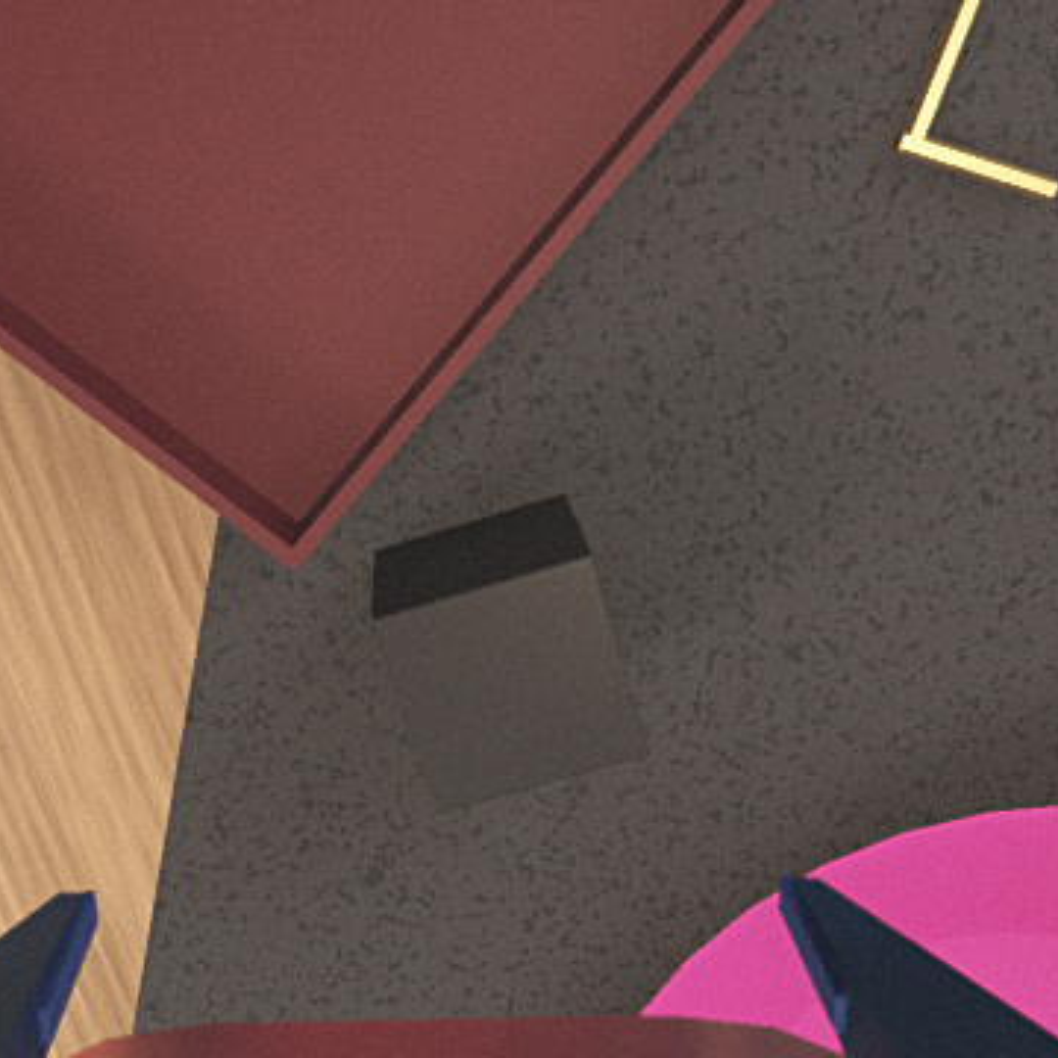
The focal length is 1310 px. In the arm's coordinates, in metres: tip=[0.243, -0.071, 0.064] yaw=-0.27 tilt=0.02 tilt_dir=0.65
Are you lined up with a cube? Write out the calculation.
Cube: at (504, 653)
Going straight down, the gripper lands at: (425, 689)
Offset right in the picture ≈ 0.014 m
Offset up in the picture ≈ 0.006 m
Picture right, in the arm's axes = (cos(yaw), sin(yaw)) = (cos(-0.27), sin(-0.27)) = (0.964, -0.267)
Picture up, in the arm's axes = (-sin(yaw), cos(yaw)) = (0.267, 0.964)
Move = offset right × picture right + offset up × picture up = 0.014 × (0.964, -0.267) + 0.006 × (0.267, 0.964) = (0.015, 0.002) m
Target = tip + move = (0.243, -0.071) + (0.015, 0.002) = (0.258, -0.069) m
Length of the move = √(0.015² + 0.002²) = 0.015 m
Lined up (within 0.02 m)? 0.015 < 0.02, so yes
